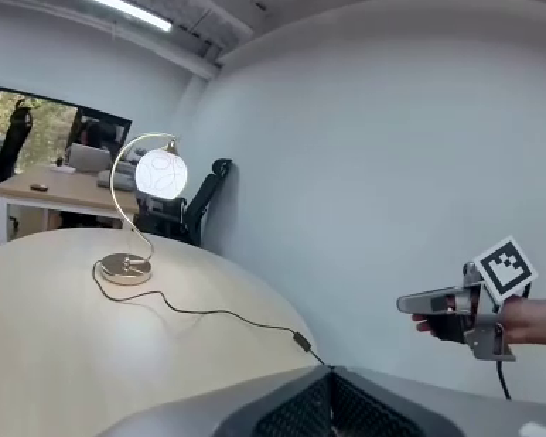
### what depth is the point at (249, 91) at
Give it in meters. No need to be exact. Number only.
2.09

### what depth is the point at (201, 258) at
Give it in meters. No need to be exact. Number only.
0.88

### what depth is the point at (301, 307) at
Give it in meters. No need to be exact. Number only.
1.07

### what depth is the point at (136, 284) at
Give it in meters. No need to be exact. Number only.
0.55

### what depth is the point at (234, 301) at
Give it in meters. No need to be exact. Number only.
0.64

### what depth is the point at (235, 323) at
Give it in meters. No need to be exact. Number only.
0.54

